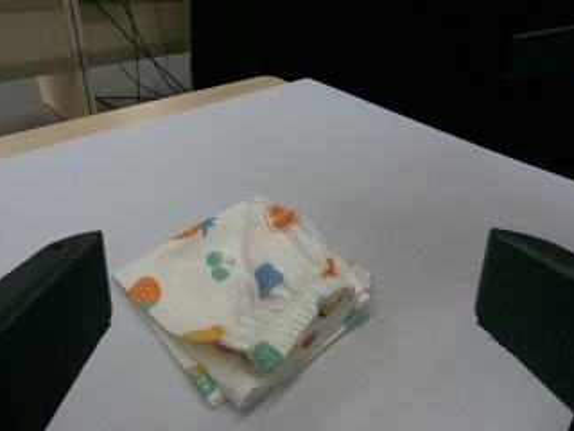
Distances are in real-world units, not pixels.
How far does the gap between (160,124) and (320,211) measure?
10.00 inches

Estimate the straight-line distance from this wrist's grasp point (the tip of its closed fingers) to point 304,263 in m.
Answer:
0.180

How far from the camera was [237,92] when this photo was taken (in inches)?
25.95

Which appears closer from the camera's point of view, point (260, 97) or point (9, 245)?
point (9, 245)

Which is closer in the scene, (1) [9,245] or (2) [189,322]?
(2) [189,322]

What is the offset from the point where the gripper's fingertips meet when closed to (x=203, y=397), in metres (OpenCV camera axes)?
(-0.052, 0.100, 0.110)

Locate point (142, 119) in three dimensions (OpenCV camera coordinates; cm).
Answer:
(-20.6, -13.7, 54.1)

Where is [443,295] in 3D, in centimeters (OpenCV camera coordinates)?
(12.4, 6.3, 31.7)

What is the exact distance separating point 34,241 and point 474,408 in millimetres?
340

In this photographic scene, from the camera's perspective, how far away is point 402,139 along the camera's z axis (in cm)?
55.3

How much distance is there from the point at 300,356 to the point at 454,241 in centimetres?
20.7

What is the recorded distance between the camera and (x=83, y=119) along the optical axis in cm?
52.4

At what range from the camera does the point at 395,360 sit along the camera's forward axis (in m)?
0.263

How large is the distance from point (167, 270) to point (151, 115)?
0.347 metres

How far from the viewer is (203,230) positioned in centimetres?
31.5

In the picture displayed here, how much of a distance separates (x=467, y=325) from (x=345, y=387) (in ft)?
0.372

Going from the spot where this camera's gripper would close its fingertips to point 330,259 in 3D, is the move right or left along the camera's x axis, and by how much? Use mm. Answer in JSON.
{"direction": "right", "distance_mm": 30}

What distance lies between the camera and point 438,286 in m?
0.325

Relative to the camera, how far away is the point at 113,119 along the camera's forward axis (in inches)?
20.93

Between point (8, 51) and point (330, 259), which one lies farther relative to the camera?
point (8, 51)

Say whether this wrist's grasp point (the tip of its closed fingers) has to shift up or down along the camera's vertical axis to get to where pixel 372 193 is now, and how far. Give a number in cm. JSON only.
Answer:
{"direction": "up", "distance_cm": 3.1}

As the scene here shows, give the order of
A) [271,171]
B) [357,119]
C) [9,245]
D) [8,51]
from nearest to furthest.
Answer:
[9,245], [271,171], [357,119], [8,51]

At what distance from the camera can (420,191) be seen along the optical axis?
44.5 centimetres

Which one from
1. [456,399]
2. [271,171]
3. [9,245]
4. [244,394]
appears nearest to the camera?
[244,394]

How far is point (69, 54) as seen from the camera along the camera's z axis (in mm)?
1422

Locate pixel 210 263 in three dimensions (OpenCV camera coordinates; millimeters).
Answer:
(-59, 37, 298)

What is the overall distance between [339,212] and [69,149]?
30.8 cm
